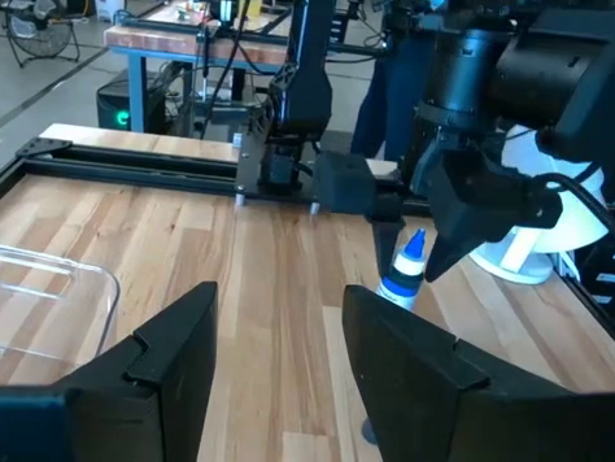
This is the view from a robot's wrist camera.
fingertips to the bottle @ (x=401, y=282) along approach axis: 24cm
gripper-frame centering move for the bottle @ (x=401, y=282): 12cm right; 12cm down
